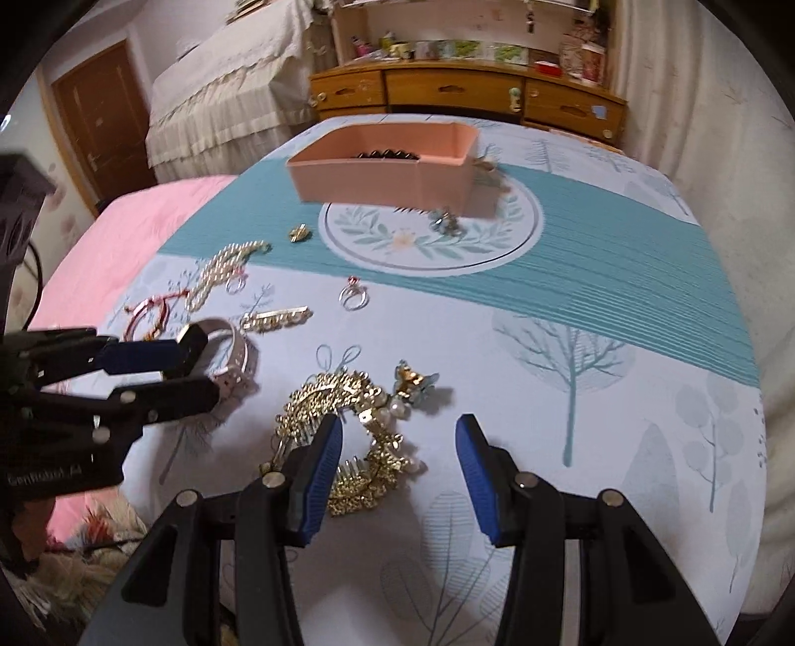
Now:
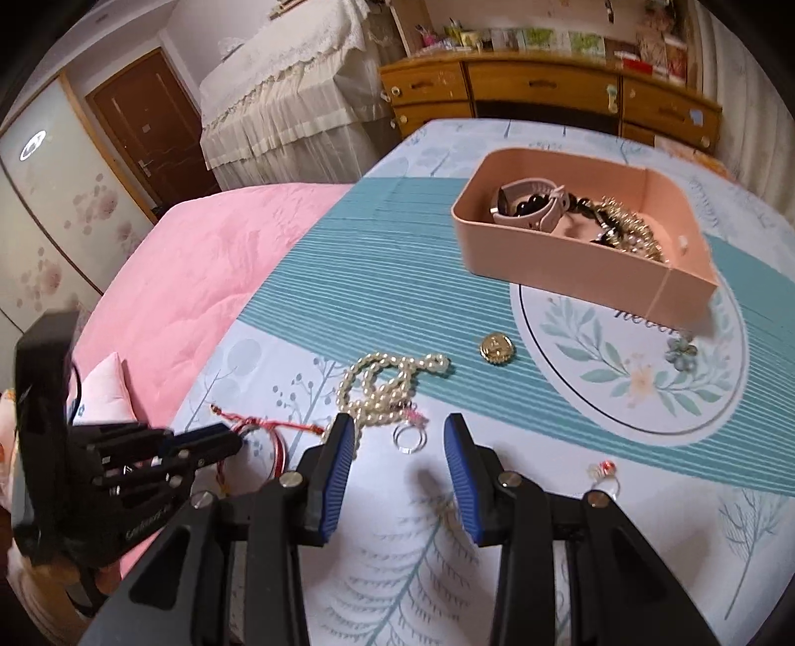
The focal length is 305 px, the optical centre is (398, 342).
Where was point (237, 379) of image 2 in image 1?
[147, 285]
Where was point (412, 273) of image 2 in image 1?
[266, 207]
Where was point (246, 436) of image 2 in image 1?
[145, 313]
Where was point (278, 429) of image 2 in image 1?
[165, 301]
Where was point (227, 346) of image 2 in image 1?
[145, 269]
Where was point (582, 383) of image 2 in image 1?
[352, 245]
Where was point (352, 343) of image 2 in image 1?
[219, 247]
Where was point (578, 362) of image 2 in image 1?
[353, 235]
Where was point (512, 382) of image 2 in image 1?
[303, 248]
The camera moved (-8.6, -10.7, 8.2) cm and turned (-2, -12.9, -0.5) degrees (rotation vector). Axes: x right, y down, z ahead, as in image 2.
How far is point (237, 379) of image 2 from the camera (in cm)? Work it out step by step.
Same point in image 1: (147, 285)
Lens distortion: too large to triangulate
Depth ≈ 22.2 cm
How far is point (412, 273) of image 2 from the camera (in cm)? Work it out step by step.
Same point in image 1: (266, 207)
Lens distortion: too large to triangulate
Depth ≈ 22.6 cm
